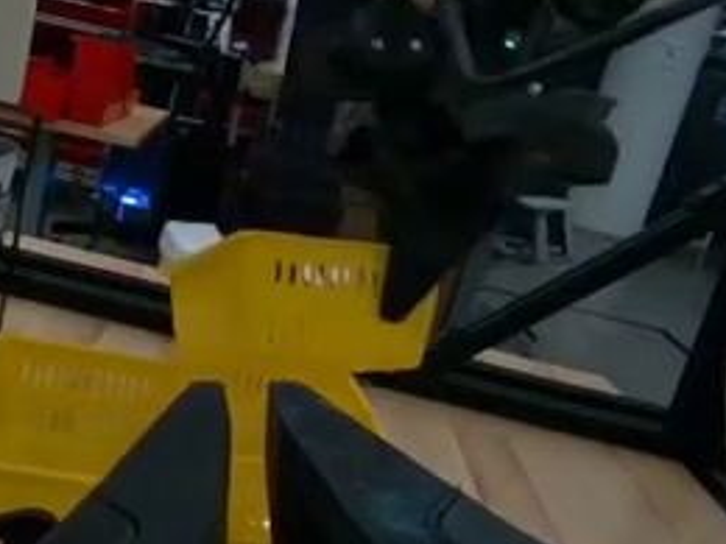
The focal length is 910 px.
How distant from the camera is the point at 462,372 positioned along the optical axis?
79.5cm

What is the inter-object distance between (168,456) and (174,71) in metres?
3.108

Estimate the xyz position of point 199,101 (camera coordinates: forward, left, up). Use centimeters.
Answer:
(305.2, 56.0, 58.3)

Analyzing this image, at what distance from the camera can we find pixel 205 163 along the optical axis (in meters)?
3.064

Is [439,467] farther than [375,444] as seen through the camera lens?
Yes

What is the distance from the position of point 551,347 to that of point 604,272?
2.658 m

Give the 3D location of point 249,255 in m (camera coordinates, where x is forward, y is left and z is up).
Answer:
(0.450, 0.057, 0.008)

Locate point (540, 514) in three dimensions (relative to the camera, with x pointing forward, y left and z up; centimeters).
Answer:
(61.3, -11.0, -15.6)

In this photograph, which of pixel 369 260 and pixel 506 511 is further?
pixel 506 511

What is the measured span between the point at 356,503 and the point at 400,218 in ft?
1.213

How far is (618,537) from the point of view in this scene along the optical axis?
0.614 m

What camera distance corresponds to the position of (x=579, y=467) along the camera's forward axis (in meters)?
0.705

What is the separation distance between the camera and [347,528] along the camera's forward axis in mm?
76

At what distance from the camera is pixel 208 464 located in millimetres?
80

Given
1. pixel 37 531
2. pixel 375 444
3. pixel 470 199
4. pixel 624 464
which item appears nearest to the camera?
pixel 375 444

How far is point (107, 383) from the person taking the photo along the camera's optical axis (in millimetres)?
512

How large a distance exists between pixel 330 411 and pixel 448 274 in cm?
36.7

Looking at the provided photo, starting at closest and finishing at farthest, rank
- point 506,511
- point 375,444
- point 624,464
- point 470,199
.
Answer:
point 375,444 < point 470,199 < point 506,511 < point 624,464

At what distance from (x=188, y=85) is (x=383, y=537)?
311.6 centimetres

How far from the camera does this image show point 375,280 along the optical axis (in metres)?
0.459

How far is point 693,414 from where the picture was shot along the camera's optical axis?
0.767 meters

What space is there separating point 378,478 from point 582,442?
2.324ft

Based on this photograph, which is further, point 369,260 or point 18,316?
point 18,316
